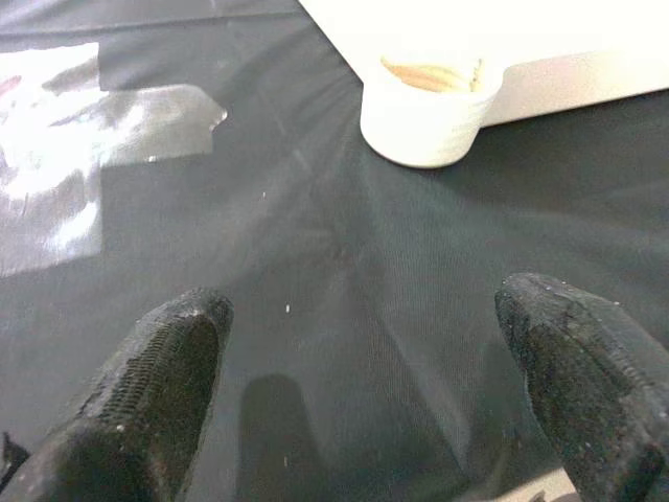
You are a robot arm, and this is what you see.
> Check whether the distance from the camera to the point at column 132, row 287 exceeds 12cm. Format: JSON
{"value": true}
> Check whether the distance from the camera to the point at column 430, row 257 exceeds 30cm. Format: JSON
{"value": false}
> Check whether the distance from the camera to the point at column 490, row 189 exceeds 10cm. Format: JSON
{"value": true}
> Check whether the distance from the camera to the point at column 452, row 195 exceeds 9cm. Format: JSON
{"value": true}
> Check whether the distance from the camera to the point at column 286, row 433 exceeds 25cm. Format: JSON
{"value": false}
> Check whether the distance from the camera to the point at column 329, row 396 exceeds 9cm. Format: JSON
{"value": true}
